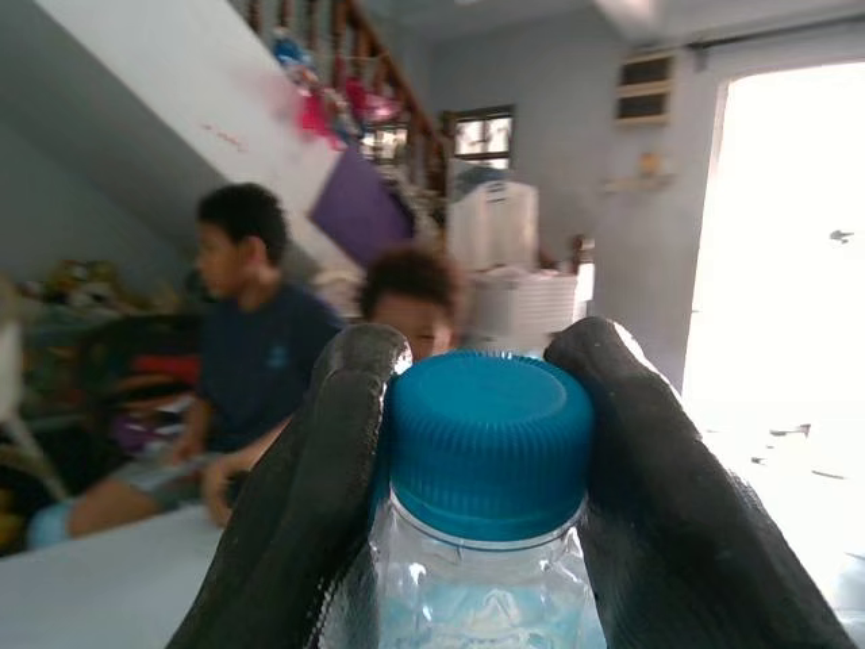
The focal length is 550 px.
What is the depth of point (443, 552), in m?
0.075
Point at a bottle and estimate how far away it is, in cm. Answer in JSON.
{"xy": [479, 557], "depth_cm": 7.4}
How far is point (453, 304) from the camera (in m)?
0.897
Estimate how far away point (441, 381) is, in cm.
7.8
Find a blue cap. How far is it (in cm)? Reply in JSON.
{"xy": [491, 429], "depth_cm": 6.7}
